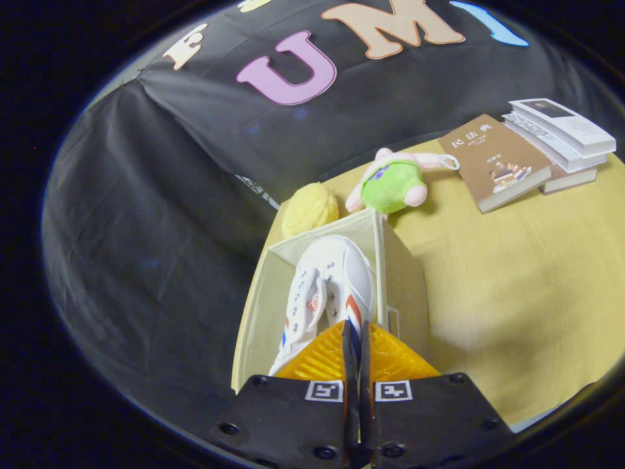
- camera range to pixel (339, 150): 727 millimeters
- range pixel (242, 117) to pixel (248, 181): 334 millimeters
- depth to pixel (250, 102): 608 millimeters
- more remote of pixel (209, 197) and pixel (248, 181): pixel (248, 181)
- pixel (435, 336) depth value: 233 millimeters
